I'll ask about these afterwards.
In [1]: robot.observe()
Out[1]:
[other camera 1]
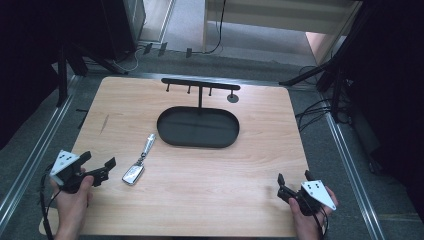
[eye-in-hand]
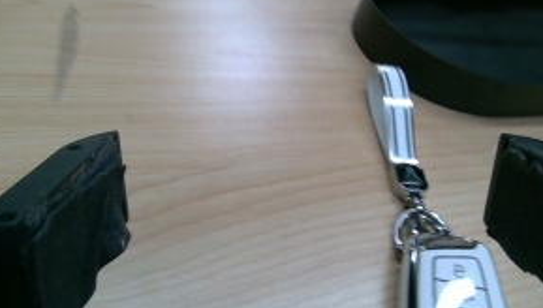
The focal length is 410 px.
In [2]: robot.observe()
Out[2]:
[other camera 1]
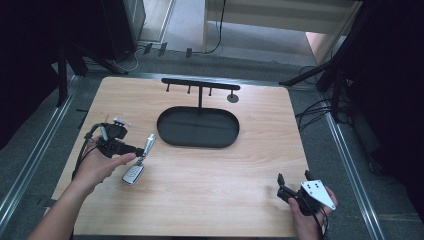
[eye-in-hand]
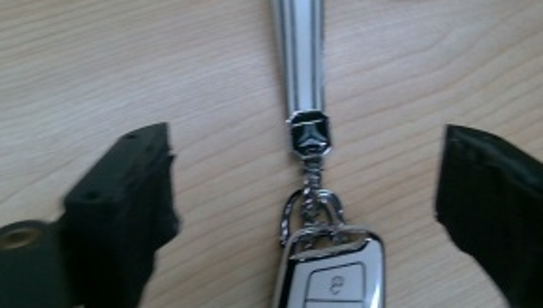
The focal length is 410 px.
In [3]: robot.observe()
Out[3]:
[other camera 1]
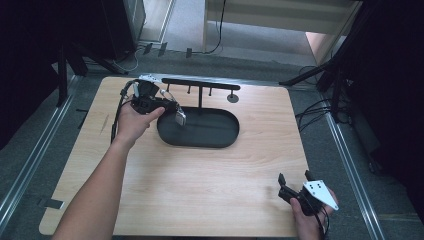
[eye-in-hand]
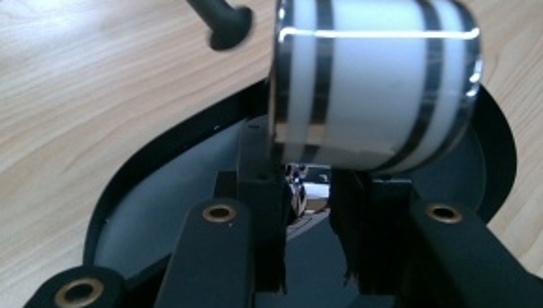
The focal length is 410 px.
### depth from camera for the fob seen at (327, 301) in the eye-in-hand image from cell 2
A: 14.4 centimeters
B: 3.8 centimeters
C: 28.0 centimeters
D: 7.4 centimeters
A

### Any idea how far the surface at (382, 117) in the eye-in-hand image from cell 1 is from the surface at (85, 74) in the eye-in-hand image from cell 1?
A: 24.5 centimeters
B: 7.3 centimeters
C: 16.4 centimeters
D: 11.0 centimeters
C

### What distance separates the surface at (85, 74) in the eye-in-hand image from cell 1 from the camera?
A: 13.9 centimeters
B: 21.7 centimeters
B

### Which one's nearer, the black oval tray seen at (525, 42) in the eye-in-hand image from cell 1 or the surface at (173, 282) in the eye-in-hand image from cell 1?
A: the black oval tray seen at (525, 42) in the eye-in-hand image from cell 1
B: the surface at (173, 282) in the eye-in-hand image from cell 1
B

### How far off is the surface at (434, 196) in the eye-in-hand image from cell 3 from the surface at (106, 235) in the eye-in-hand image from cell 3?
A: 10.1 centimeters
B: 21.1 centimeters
B

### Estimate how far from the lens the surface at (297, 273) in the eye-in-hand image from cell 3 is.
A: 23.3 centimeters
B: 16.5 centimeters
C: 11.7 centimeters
A

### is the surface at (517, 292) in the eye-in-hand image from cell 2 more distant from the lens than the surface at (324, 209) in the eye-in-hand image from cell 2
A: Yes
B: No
B

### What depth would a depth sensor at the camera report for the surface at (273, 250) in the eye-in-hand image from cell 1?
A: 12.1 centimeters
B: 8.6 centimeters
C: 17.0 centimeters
C

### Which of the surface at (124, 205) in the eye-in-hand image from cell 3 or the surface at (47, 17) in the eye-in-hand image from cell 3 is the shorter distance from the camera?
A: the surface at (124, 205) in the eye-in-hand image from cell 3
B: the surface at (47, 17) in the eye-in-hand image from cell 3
A

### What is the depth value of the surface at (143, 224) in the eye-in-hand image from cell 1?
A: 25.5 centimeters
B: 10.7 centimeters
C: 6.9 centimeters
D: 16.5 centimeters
D

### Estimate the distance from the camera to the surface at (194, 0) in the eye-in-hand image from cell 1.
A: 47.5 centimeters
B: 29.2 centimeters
B

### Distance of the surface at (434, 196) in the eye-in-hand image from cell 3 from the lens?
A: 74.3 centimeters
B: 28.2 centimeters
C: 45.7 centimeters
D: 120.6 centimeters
B

